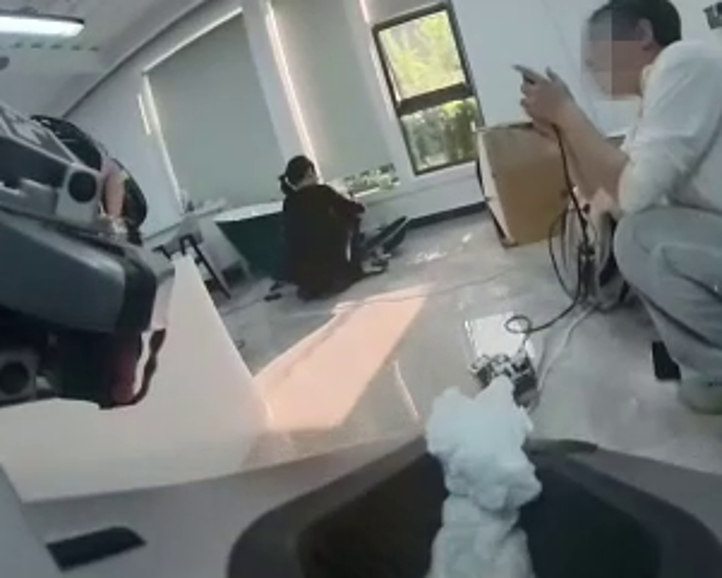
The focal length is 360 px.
the person crouches located at 720,202/the surface at 272,408 closer to camera: the person crouches located at 720,202
farther item, the surface at 176,44 vs the surface at 298,233: the surface at 176,44
viewer distance to the surface at 248,164: 3.4 m
distance camera to the surface at 492,34: 2.3 m
the surface at 656,219 range from camera: 0.5 m
the surface at 181,121 camera distance: 3.5 m
